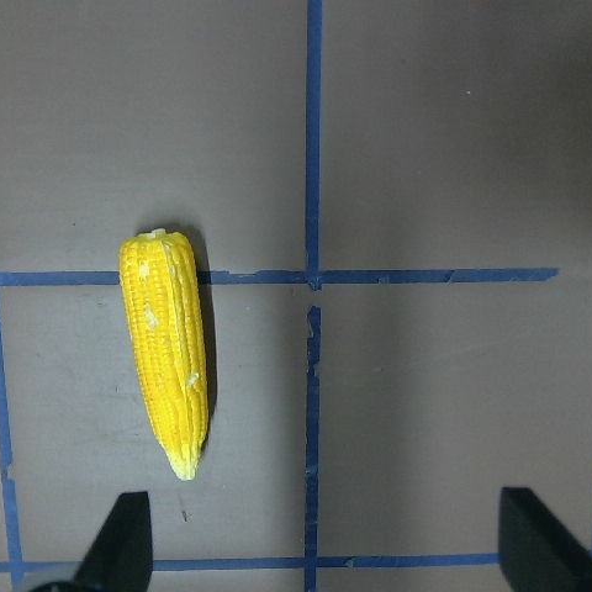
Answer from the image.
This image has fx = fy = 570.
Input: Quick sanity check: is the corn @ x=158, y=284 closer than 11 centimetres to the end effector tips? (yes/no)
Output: No
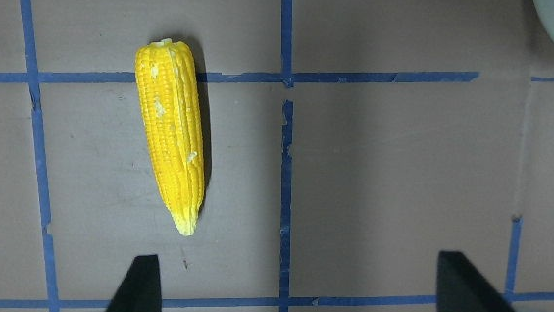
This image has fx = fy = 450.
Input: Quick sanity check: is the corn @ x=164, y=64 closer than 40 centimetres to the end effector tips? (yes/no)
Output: Yes
